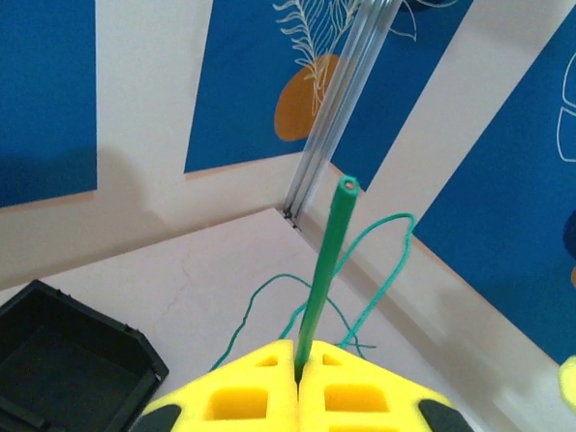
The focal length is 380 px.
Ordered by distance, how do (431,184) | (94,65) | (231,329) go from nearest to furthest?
(94,65)
(231,329)
(431,184)

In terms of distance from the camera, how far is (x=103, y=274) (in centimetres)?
55.1

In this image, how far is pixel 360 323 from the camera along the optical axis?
2.001 feet

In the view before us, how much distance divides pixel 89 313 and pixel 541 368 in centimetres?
61.2

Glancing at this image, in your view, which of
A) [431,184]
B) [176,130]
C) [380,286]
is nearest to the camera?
[176,130]

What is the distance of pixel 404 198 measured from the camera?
641 millimetres

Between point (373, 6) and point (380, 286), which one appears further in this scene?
point (380, 286)

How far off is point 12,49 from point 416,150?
1.722 ft

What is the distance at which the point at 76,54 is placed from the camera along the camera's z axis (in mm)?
375

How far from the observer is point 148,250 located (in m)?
0.608

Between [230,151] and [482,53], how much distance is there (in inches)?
15.11

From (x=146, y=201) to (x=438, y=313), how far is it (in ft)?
1.665

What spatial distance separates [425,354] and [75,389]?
1.811ft

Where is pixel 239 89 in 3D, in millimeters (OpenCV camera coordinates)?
(-68, -177, 535)

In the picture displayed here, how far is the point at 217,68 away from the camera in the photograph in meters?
0.487

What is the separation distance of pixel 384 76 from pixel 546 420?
58.0cm

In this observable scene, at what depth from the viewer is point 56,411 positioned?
409 mm

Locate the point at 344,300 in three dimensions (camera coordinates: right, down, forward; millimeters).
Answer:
(97, 147, 658)

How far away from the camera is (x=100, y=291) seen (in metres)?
0.530

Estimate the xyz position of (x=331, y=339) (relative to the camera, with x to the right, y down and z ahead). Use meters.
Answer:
(0.068, 0.193, 0.591)

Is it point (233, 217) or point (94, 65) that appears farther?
point (233, 217)

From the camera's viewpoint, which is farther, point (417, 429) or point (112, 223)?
point (112, 223)

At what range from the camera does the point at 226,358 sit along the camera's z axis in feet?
1.685
